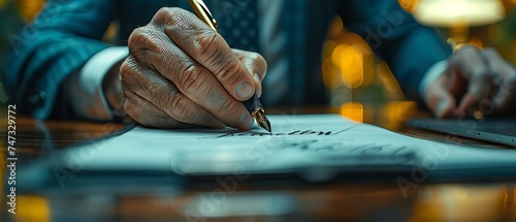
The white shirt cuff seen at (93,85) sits sixty-six centimetres from the camera.
